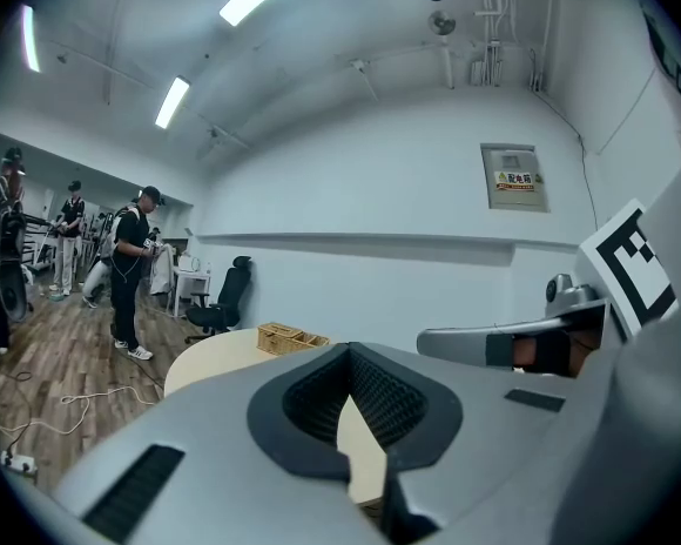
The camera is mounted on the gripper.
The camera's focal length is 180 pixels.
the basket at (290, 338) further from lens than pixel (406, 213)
No.
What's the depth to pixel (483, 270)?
Around 41.3 inches.
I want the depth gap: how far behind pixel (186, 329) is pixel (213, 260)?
Around 24.1 inches.
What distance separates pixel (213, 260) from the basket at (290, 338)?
Around 110.8 inches.
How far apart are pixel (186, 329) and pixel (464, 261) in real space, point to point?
Around 132.0 inches.
